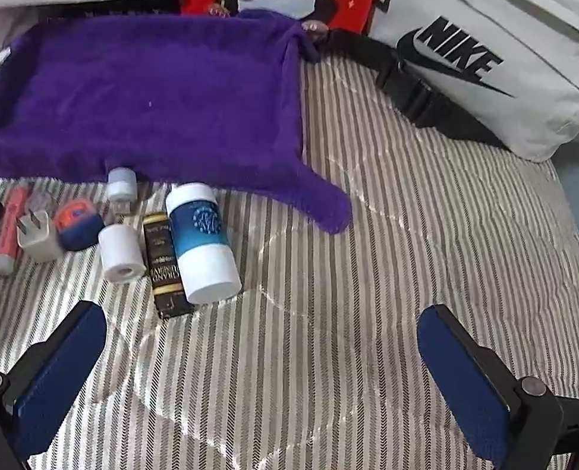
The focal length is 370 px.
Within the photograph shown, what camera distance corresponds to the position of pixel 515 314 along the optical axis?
0.260 metres

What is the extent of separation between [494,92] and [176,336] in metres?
0.366

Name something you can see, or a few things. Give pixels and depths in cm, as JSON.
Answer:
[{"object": "fuzzy purple towel", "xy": [148, 99], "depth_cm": 31.5}, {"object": "white-capped blue plastic bottle", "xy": [201, 241], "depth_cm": 22.2}, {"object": "white plug adapter", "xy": [37, 239], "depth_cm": 21.1}, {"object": "dark gold-lettered box", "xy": [164, 272], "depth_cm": 23.3}, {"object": "small white cylinder", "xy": [120, 250], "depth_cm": 21.9}, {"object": "whole white fabric waist bag", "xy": [510, 57], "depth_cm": 28.2}]

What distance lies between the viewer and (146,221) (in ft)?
0.822

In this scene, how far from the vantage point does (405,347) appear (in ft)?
0.783

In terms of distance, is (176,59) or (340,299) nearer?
(340,299)

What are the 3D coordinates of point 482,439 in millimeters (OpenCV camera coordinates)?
(47, 50, 69)

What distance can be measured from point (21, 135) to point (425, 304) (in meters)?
0.390

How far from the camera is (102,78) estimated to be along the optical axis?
32.4 centimetres

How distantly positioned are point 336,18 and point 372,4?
48 mm

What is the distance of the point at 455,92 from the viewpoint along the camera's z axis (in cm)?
34.9

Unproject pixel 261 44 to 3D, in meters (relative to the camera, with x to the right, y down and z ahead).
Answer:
(-0.028, -0.204, 0.356)

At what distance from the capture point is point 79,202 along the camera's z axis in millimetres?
239

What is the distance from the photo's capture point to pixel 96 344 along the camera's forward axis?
95 mm

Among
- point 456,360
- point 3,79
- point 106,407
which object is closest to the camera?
point 456,360

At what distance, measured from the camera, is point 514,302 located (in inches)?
10.46

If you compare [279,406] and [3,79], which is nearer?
[279,406]

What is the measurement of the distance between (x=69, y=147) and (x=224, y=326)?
178 mm
